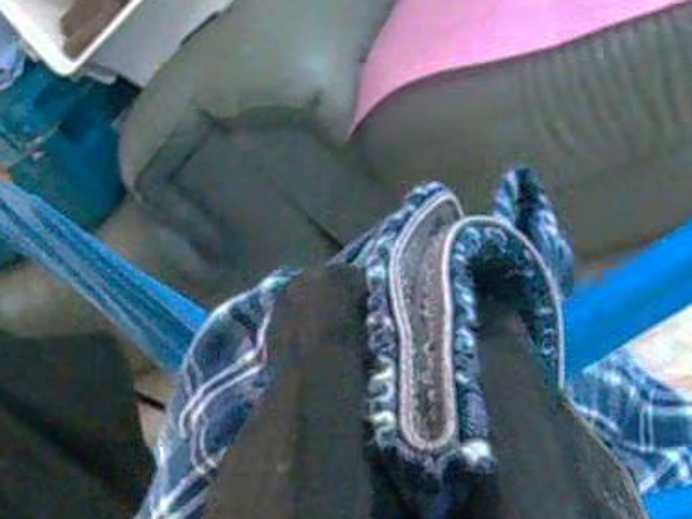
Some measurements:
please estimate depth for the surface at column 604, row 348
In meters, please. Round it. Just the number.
0.12
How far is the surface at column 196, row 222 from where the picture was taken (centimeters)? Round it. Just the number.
111
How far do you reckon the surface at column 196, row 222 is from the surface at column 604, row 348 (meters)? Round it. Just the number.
1.03
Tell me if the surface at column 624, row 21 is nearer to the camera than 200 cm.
Yes
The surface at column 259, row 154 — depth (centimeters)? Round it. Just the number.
100
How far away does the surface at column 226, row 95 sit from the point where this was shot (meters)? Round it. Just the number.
0.95
